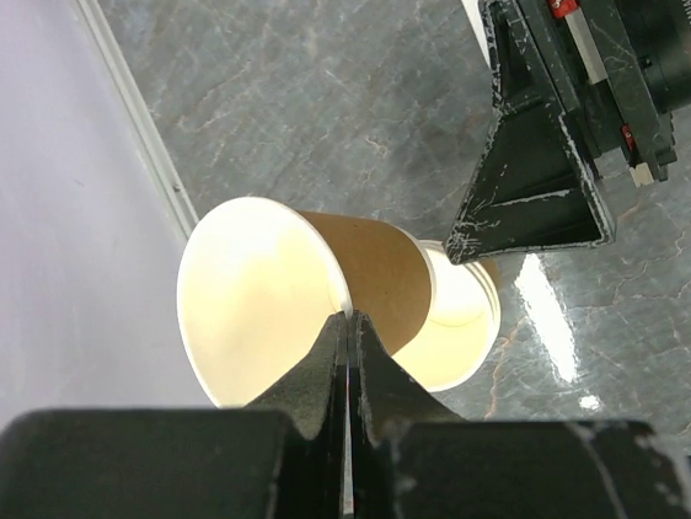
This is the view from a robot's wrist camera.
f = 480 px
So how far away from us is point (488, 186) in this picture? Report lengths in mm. 207 mm
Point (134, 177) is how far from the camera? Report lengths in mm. 535 mm
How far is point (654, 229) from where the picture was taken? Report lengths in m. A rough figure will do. 0.32 m
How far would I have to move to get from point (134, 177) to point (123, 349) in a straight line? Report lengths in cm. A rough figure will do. 20 cm
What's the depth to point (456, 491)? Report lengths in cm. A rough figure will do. 3 cm
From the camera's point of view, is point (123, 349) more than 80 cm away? no
